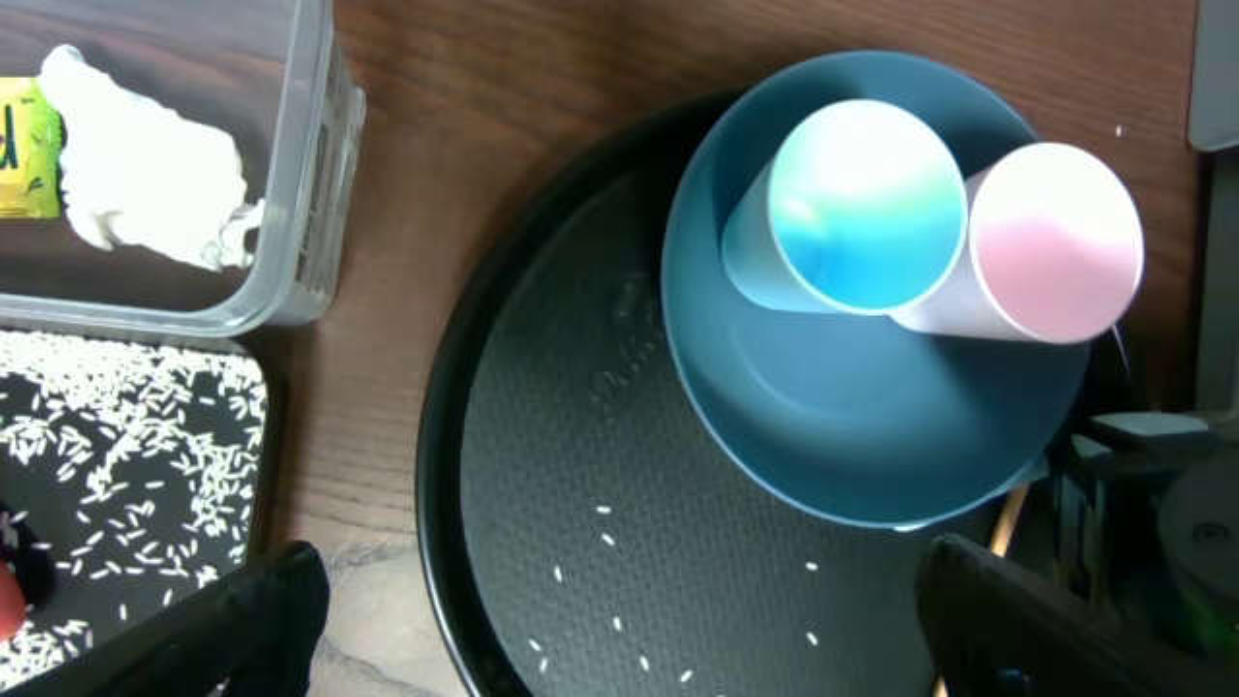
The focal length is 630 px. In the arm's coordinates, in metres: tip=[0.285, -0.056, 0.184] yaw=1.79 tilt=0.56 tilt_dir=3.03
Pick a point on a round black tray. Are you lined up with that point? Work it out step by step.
Round black tray: at (574, 463)
Where the gripper would land: (536, 452)
Offset right in the image ≈ 0.016 m
Offset up in the image ≈ -0.006 m
Image right, in the arm's axes = (cos(yaw), sin(yaw)) = (cos(1.79), sin(1.79)) = (-0.217, 0.976)
Image up, in the arm's axes = (-sin(yaw), cos(yaw)) = (-0.976, -0.217)
Move = offset right × image right + offset up × image up = 0.016 × (-0.217, 0.976) + (-0.006) × (-0.976, -0.217) = (0.002, 0.017) m
New position = tip + move = (0.285, -0.056) + (0.002, 0.017) = (0.287, -0.039) m
Distance to move = √(0.002² + 0.017²) = 0.017 m
Lined up (within 0.02 m)? 0.017 < 0.02, so yes
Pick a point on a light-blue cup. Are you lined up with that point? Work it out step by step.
Light-blue cup: at (845, 231)
Where the gripper would land: (536, 452)
Offset right in the image ≈ 0.127 m
Offset up in the image ≈ 0.098 m
Image right, in the arm's axes = (cos(yaw), sin(yaw)) = (cos(1.79), sin(1.79)) = (-0.217, 0.976)
Image up, in the arm's axes = (-sin(yaw), cos(yaw)) = (-0.976, -0.217)
Move = offset right × image right + offset up × image up = 0.127 × (-0.217, 0.976) + 0.098 × (-0.976, -0.217) = (-0.123, 0.103) m
New position = tip + move = (0.285, -0.056) + (-0.123, 0.103) = (0.162, 0.047) m
Distance to move = √((-0.123)² + 0.103²) = 0.160 m
Lined up (within 0.02 m)? 0.160 ≥ 0.02, so no
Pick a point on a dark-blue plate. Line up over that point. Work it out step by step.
Dark-blue plate: at (883, 423)
Where the gripper would land: (536, 452)
Offset right in the image ≈ 0.165 m
Offset up in the image ≈ 0.013 m
Image right, in the arm's axes = (cos(yaw), sin(yaw)) = (cos(1.79), sin(1.79)) = (-0.217, 0.976)
Image up, in the arm's axes = (-sin(yaw), cos(yaw)) = (-0.976, -0.217)
Move = offset right × image right + offset up × image up = 0.165 × (-0.217, 0.976) + 0.013 × (-0.976, -0.217) = (-0.048, 0.158) m
New position = tip + move = (0.285, -0.056) + (-0.048, 0.158) = (0.237, 0.102) m
Distance to move = √((-0.048)² + 0.158²) = 0.165 m
Lined up to begin with (within 0.02 m)? 0.165 ≥ 0.02, so no
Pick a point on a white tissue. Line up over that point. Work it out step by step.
White tissue: at (151, 184)
Where the gripper would land: (536, 452)
Offset right in the image ≈ -0.148 m
Offset up in the image ≈ 0.102 m
Image right, in the arm's axes = (cos(yaw), sin(yaw)) = (cos(1.79), sin(1.79)) = (-0.217, 0.976)
Image up, in the arm's axes = (-sin(yaw), cos(yaw)) = (-0.976, -0.217)
Move = offset right × image right + offset up × image up = -0.148 × (-0.217, 0.976) + 0.102 × (-0.976, -0.217) = (-0.067, -0.167) m
New position = tip + move = (0.285, -0.056) + (-0.067, -0.167) = (0.218, -0.223) m
Distance to move = √((-0.067)² + (-0.167)²) = 0.180 m
Lined up to begin with (within 0.02 m)? 0.180 ≥ 0.02, so no
